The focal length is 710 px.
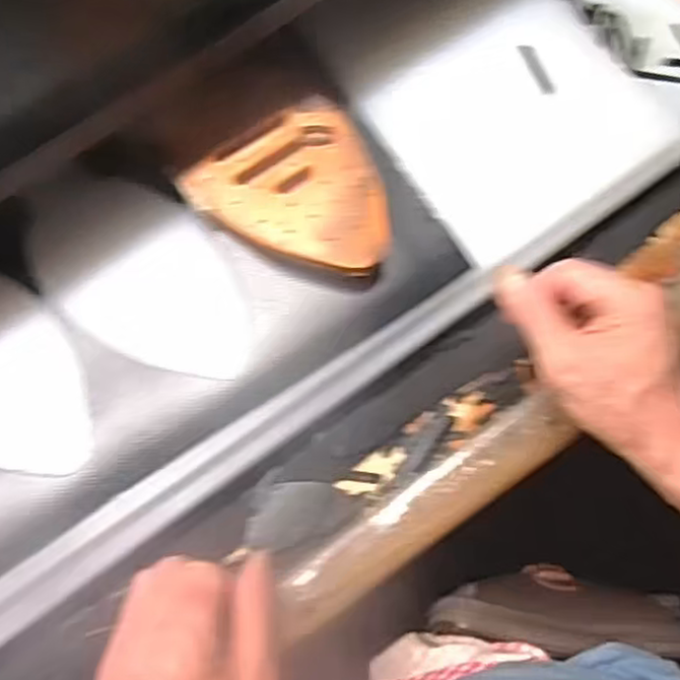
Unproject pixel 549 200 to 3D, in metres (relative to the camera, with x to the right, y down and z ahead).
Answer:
(0.134, -0.091, 0.457)

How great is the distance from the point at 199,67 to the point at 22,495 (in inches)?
11.32

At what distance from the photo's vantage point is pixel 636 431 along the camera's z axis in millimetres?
384

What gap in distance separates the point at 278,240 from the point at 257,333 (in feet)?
0.190

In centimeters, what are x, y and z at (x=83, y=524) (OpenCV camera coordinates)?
(-14.4, 10.2, 40.1)

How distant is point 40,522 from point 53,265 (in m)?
0.151

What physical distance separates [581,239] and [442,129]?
0.118 m

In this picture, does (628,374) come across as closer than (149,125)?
Yes

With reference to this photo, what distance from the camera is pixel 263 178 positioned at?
0.429 m

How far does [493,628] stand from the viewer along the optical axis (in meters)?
0.485

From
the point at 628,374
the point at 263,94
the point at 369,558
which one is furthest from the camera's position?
the point at 263,94

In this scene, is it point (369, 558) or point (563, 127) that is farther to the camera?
point (563, 127)

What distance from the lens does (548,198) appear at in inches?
17.99

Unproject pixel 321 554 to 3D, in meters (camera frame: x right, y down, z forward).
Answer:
(-0.012, 0.122, 0.420)

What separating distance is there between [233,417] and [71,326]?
0.114 m

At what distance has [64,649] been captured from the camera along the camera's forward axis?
419 millimetres

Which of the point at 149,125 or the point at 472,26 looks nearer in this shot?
the point at 149,125

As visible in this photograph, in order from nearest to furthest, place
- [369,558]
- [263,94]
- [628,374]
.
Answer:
[628,374] → [369,558] → [263,94]

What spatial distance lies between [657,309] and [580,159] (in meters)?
0.129

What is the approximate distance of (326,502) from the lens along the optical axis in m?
0.443

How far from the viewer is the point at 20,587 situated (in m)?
0.397

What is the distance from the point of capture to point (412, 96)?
47.9 centimetres

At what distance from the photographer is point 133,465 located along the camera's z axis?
0.409 meters
